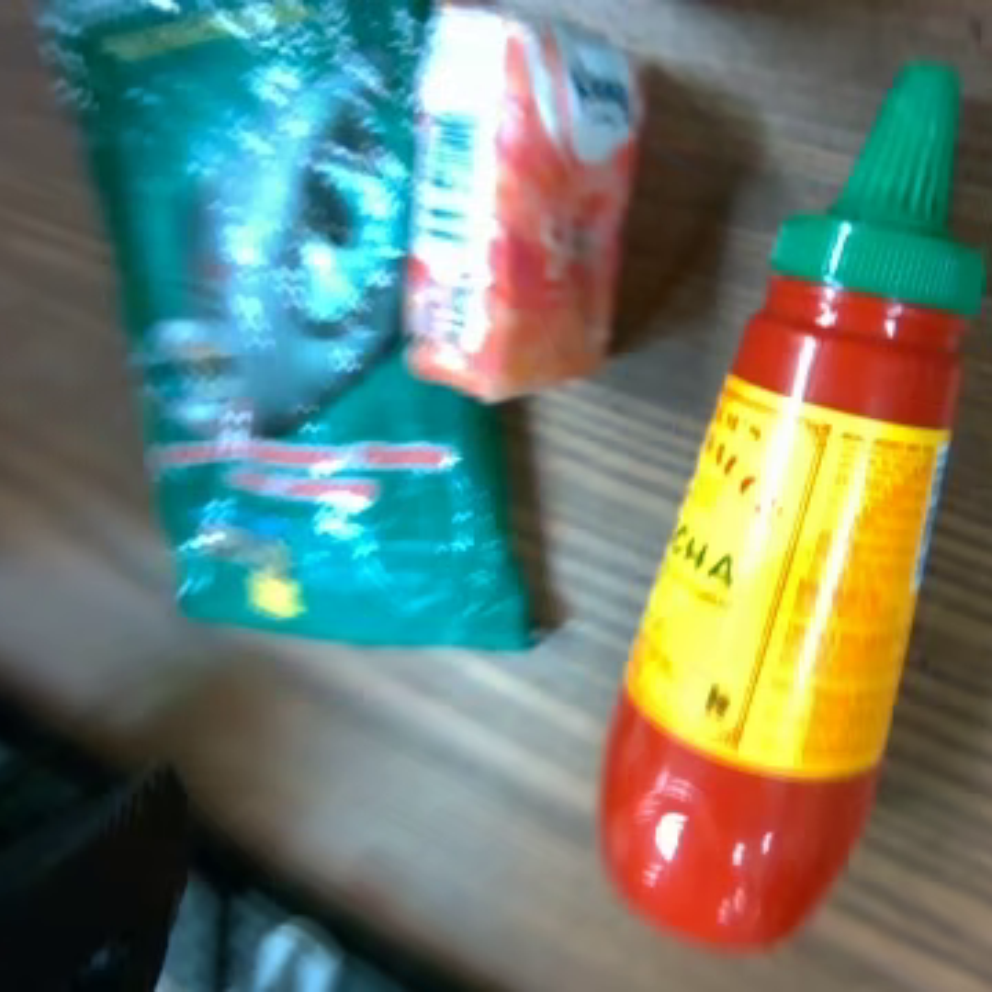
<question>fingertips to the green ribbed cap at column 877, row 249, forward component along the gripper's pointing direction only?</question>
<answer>3.6 inches</answer>
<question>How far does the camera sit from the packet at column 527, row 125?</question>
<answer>6.5 inches</answer>
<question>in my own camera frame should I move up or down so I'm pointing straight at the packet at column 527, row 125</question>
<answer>Up</answer>
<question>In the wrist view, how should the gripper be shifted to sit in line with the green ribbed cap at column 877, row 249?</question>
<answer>1.8 inches right, 1.8 inches up</answer>
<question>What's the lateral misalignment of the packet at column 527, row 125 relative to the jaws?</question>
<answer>0.7 inches left</answer>
